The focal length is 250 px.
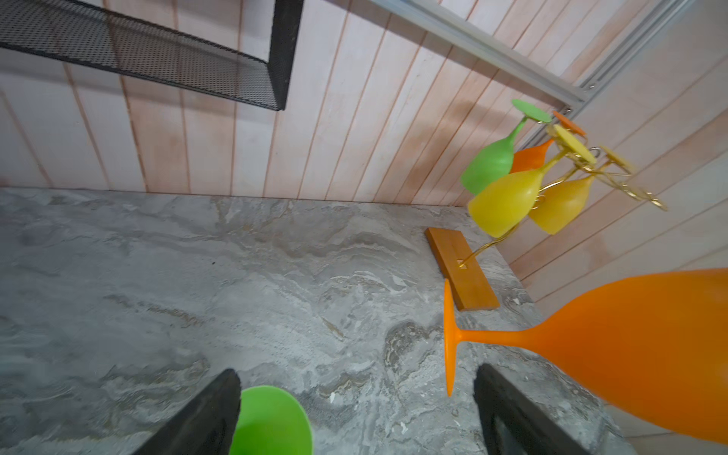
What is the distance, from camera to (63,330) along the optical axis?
301mm

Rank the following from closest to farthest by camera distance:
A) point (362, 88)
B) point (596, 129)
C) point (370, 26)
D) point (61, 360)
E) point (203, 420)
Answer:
point (203, 420) → point (61, 360) → point (370, 26) → point (362, 88) → point (596, 129)

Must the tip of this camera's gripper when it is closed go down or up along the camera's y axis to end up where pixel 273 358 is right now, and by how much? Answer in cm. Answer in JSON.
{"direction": "down", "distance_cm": 11.8}

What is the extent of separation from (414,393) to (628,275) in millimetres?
589

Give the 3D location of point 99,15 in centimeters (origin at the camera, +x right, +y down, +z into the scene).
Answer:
(-25.2, -20.2, 25.0)

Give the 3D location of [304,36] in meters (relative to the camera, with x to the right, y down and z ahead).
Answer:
(-0.078, -0.276, 0.379)

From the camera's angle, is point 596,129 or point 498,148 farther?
point 596,129

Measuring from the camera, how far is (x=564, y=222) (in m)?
0.539

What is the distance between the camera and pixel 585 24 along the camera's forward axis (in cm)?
51.7

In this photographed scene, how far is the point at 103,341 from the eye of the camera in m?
0.309

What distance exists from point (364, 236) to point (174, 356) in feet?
1.275

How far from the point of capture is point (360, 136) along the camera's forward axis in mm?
542

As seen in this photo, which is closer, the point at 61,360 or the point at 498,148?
the point at 61,360

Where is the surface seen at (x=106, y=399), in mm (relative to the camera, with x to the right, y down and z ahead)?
(-278, 171, 282)

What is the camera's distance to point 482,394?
0.088 m

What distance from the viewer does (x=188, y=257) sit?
407mm

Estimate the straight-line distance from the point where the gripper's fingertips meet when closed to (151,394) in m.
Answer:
0.339

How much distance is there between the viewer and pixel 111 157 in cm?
40.5

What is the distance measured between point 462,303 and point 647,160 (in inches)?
20.08

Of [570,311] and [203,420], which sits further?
[570,311]

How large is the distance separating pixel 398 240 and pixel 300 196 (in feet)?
0.842

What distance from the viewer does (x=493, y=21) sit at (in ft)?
1.505

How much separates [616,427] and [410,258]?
0.560 metres

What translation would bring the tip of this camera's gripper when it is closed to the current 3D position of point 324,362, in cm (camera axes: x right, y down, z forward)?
(-4.9, 13.4, 30.1)

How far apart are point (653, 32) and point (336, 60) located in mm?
682

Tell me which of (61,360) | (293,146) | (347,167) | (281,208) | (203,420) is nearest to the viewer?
(203,420)

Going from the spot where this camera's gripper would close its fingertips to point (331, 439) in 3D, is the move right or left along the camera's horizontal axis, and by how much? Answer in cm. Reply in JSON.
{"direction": "left", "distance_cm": 3.3}
